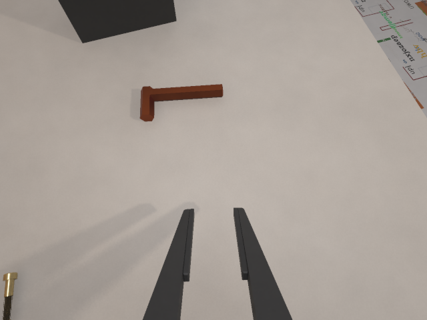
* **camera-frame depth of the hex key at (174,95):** 185 mm.
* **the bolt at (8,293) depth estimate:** 137 mm.
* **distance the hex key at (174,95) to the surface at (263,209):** 97 mm.
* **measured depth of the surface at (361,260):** 147 mm.
